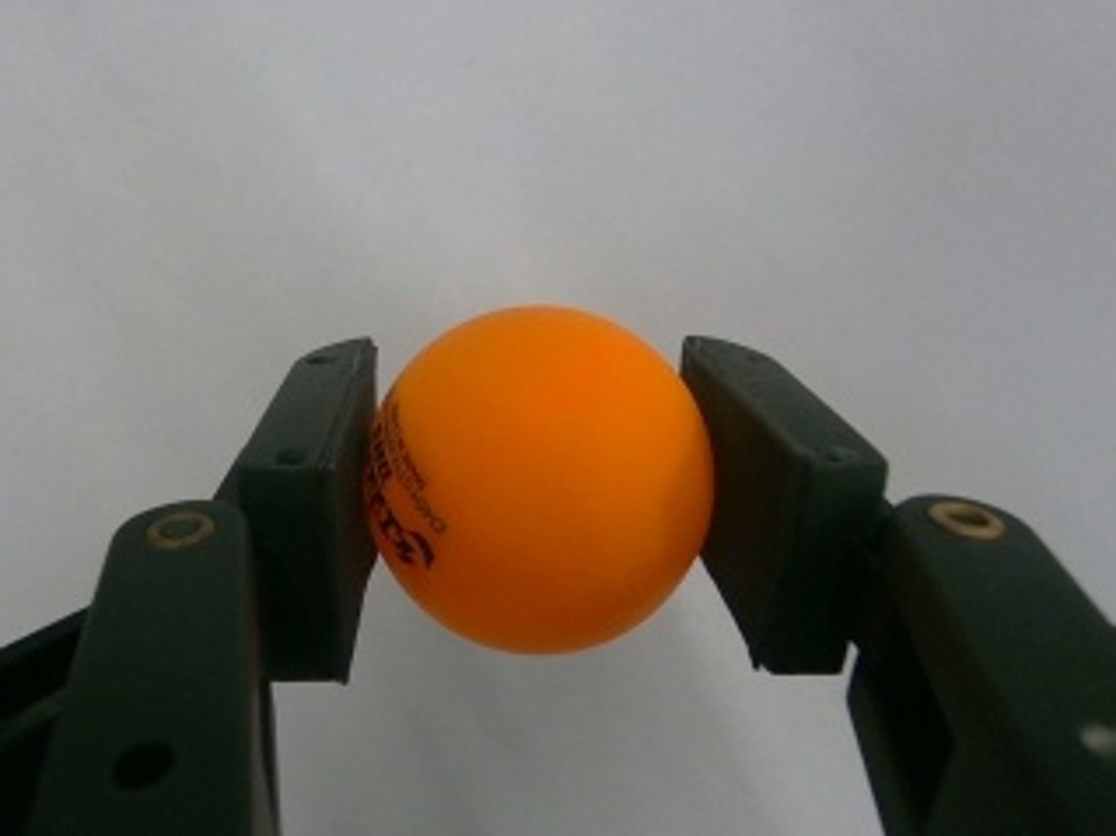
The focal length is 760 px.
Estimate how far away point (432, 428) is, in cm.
8.8
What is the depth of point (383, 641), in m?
0.171
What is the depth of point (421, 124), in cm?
17.2
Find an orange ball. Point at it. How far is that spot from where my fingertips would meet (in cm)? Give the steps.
Where the fingertips would meet: pixel (534, 460), depth ≈ 11.2 cm
Orange ball: pixel (540, 459), depth ≈ 8.4 cm
Forward = object depth - fingertip depth = 8.4 - 11.2 = -2.8 cm
Right of the fingertips ≈ -0.2 cm
Down from the fingertips ≈ -0.2 cm
Straight-line distance = sqrt(forward^2 + right^2 + down^2) = sqrt((-2.8)^2 + (-0.2)^2 + (-0.2)^2) = 2.8 cm
